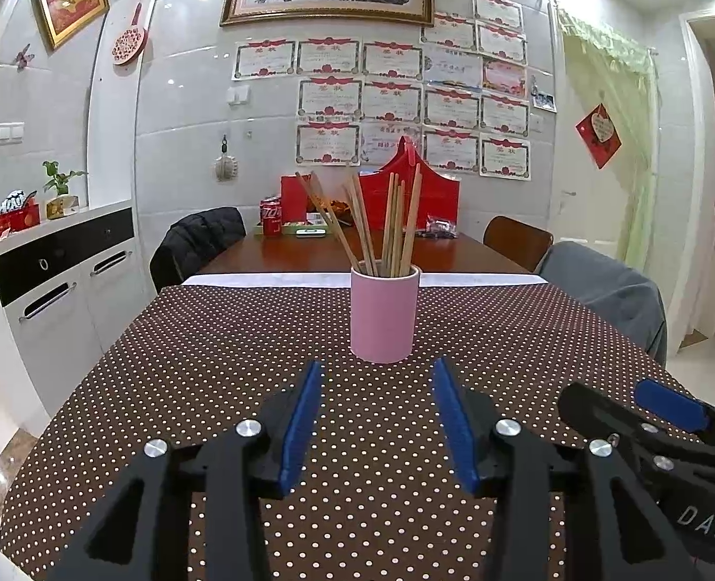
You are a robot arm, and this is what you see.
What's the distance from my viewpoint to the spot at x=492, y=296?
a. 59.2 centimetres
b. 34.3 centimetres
a.
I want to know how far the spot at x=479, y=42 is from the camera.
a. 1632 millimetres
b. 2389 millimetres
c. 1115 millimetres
c.
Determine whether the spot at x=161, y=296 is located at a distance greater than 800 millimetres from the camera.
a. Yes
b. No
b.
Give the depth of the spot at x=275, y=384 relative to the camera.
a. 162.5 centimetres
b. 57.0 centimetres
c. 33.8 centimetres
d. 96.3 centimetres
c.
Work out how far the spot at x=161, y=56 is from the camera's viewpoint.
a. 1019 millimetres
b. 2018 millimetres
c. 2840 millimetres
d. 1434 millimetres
a.
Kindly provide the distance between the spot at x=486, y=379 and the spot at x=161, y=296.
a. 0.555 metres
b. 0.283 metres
a.
